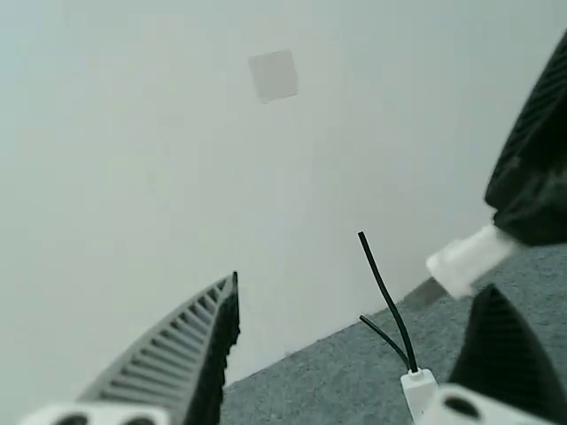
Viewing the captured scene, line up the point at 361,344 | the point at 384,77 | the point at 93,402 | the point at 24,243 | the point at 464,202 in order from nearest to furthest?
1. the point at 93,402
2. the point at 24,243
3. the point at 361,344
4. the point at 384,77
5. the point at 464,202

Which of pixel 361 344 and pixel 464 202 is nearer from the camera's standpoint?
pixel 361 344

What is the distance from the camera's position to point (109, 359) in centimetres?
48.0

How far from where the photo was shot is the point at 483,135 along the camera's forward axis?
0.599 m

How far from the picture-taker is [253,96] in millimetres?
505

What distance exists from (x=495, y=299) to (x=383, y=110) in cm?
48.5

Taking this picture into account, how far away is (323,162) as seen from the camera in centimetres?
53.5

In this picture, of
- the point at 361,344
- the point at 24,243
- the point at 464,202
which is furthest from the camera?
the point at 464,202

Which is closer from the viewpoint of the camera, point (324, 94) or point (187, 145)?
point (187, 145)

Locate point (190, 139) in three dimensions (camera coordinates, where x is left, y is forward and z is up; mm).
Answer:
(112, 488, 90)

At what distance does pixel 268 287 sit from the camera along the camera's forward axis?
1.728ft

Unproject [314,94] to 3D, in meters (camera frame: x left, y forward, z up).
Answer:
(-0.043, 0.525, 0.156)

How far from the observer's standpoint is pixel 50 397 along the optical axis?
18.31 inches

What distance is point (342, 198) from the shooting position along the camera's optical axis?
21.50 inches

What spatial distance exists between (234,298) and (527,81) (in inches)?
26.57

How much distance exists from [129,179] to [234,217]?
132 mm

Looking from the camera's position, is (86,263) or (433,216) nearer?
(86,263)

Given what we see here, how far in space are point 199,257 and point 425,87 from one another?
391 mm

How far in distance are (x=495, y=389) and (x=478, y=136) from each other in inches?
23.39

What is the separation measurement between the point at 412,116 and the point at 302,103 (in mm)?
163

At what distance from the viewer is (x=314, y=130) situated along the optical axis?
1.734 ft

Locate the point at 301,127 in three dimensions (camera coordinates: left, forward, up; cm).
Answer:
(-2.6, 52.4, 11.2)

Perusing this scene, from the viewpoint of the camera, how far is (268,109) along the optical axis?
1.676 ft
